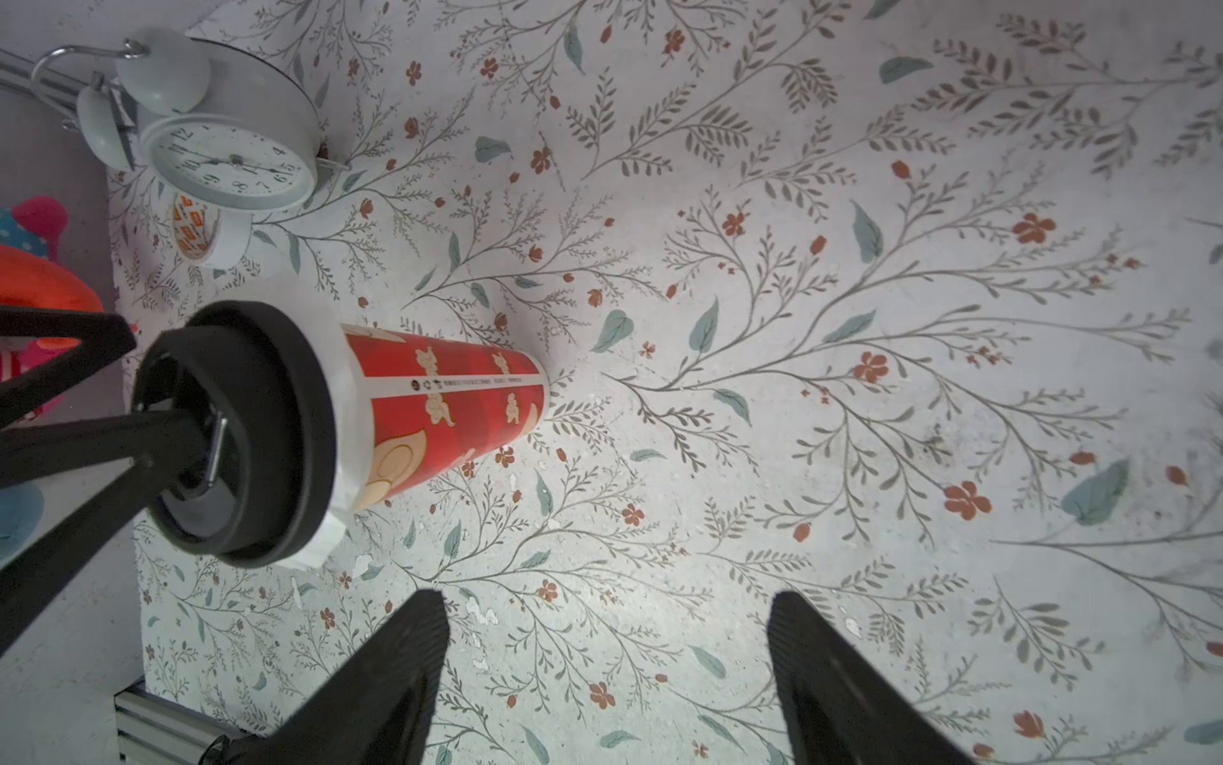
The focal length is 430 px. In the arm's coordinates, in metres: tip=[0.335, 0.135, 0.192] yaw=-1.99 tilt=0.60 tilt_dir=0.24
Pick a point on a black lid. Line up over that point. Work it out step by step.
Black lid: at (277, 430)
Going straight down, the gripper lands at: (723, 464)
Gap right in the picture ≈ -0.117 m
Gap up in the picture ≈ 0.032 m
Picture right, in the arm's axes = (cos(yaw), sin(yaw)) = (cos(-1.99), sin(-1.99)) = (-0.407, -0.913)
Picture up, in the arm's axes = (-sin(yaw), cos(yaw)) = (0.913, -0.407)
Move = gap right * picture right + gap up * picture up = -0.117 * (-0.407, -0.913) + 0.032 * (0.913, -0.407) = (0.077, 0.094) m
Goal = tip + move = (0.335, 0.135) + (0.077, 0.094) = (0.412, 0.229) m
Length of the move = sqrt(0.077^2 + 0.094^2) = 0.122 m
Already lined up (within 0.02 m)? 0.122 >= 0.02, so no
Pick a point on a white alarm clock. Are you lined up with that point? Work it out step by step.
White alarm clock: at (232, 159)
Going straight down, the gripper lands at: (723, 464)
Gap right in the picture ≈ -0.363 m
Gap up in the picture ≈ 0.204 m
Picture right, in the arm's axes = (cos(yaw), sin(yaw)) = (cos(-1.99), sin(-1.99)) = (-0.407, -0.913)
Picture up, in the arm's axes = (-sin(yaw), cos(yaw)) = (0.913, -0.407)
Move = gap right * picture right + gap up * picture up = -0.363 * (-0.407, -0.913) + 0.204 * (0.913, -0.407) = (0.334, 0.248) m
Goal = tip + move = (0.335, 0.135) + (0.334, 0.248) = (0.669, 0.383) m
Length of the move = sqrt(0.334^2 + 0.248^2) = 0.416 m
Lined up (within 0.02 m)? 0.416 >= 0.02, so no
